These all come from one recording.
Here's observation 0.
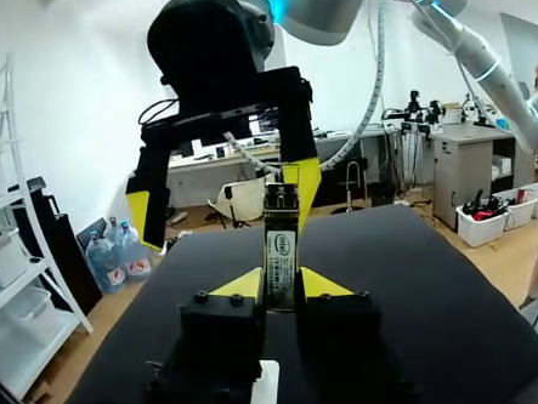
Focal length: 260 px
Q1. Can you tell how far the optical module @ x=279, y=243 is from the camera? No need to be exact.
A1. 12 cm

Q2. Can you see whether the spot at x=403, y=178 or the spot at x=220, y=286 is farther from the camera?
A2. the spot at x=403, y=178

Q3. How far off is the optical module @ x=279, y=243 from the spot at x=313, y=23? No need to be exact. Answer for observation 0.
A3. 26 cm

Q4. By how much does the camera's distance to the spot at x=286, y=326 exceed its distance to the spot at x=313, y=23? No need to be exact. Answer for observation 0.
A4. 13 cm

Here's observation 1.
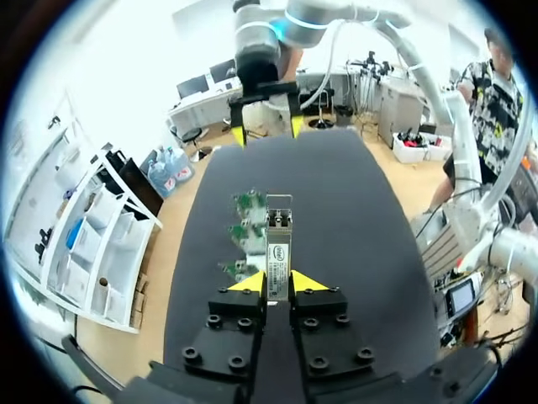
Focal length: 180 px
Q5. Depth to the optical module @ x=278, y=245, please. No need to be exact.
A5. 10 cm

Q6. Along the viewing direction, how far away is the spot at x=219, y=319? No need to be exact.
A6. 7 cm

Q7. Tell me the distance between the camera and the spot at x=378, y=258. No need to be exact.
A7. 36 cm

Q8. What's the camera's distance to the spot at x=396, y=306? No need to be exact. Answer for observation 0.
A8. 35 cm

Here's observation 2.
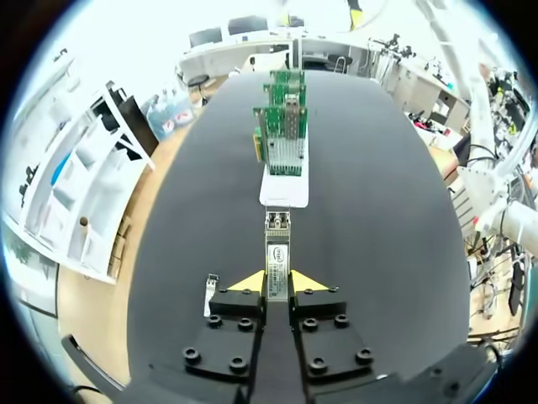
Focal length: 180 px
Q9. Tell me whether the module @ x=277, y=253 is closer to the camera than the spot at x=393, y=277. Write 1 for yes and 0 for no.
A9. 1

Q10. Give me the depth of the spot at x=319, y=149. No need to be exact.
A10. 35 cm

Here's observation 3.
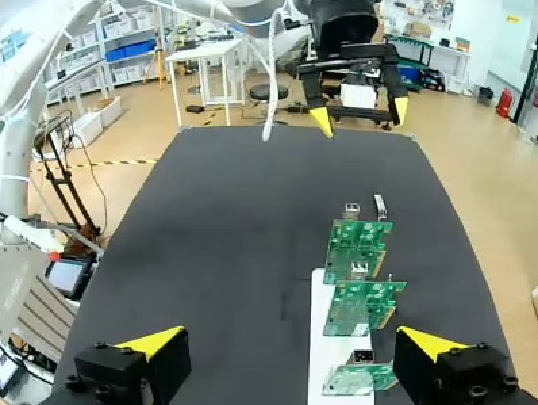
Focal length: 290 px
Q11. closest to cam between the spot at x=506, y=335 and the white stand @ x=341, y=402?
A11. the white stand @ x=341, y=402

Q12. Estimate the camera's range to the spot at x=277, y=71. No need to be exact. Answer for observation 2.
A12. 25 cm

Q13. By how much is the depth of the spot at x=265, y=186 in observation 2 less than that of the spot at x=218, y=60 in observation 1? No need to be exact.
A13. 180 cm

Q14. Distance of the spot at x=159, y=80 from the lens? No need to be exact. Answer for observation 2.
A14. 156 cm

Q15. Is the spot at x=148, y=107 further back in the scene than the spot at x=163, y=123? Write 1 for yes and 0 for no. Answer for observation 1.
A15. 0

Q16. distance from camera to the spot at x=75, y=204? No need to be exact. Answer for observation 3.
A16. 178 cm

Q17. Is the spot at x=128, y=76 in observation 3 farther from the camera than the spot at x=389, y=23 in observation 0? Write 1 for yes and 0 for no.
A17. 1

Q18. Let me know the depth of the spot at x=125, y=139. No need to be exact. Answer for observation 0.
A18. 257 cm

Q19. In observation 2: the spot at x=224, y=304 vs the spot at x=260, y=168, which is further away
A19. the spot at x=260, y=168

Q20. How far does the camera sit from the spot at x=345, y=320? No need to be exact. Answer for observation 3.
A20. 28 cm

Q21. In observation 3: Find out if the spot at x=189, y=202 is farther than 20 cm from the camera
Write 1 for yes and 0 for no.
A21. 1

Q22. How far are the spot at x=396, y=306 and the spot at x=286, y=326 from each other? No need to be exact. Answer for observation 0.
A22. 17 cm

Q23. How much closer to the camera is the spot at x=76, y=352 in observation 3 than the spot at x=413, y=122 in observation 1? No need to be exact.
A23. 109 cm

